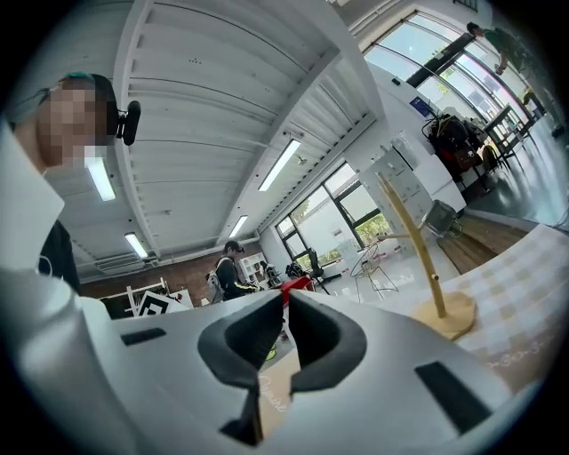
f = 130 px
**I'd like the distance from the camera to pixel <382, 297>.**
1.45 meters

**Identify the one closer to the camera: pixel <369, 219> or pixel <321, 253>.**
Pixel <369, 219>

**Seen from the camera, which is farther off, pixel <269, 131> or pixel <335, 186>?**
Pixel <335, 186>

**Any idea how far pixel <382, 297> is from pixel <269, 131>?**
2.92 meters

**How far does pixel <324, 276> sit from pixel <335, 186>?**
2.63 meters

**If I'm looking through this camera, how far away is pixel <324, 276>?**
3.70 meters

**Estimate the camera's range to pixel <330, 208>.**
3.72 meters

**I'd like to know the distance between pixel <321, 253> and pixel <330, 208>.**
1.47 meters

